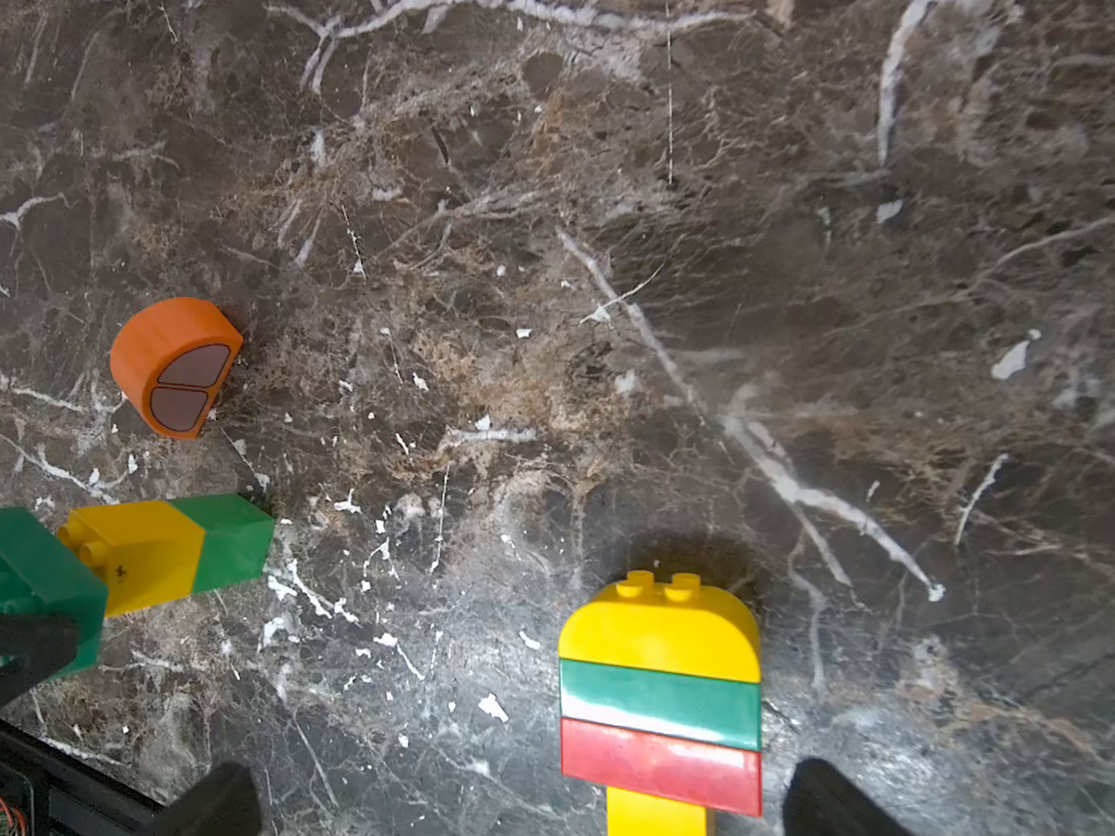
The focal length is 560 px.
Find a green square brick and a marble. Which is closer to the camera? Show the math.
Green square brick: pixel (235, 521), depth ≈ 26.8 cm
Marble: pixel (812, 295), depth ≈ 18.1 cm
Comparison: 18.1 < 26.8
Answer: marble
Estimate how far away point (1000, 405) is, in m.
0.162
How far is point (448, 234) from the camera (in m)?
0.235
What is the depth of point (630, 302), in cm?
20.5
